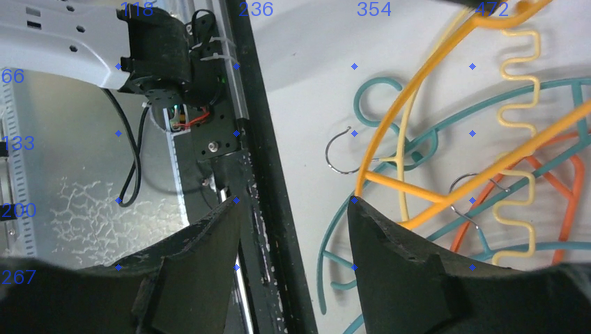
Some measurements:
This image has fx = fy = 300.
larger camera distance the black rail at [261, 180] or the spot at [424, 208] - the black rail at [261, 180]
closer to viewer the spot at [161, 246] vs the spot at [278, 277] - the spot at [161, 246]
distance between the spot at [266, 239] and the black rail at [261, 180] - 7.8 cm
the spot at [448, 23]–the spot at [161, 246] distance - 36.7 cm
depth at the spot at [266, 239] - 39.7 cm
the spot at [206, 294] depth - 9.1 cm
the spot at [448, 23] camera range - 32.9 cm
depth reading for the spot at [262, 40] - 40.5 cm
